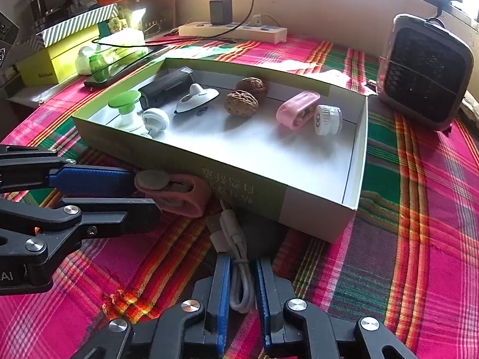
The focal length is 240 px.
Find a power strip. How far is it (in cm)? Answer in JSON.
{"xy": [202, 29], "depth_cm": 43.2}
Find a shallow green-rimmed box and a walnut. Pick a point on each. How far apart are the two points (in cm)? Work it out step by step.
Shallow green-rimmed box: at (300, 179), depth ≈ 16.6 cm
Walnut: at (240, 104), depth ≈ 19.3 cm
Gap in the image plane ≈ 8.0 cm
Depth gap = 19.3 − 16.6 = 2.7 cm
Distance = √(gap in the image plane² + depth gap²) = √(8.0² + 2.7²) = 8.4 cm
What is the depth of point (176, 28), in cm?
50.7
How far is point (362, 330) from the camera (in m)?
0.061
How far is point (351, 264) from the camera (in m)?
0.126
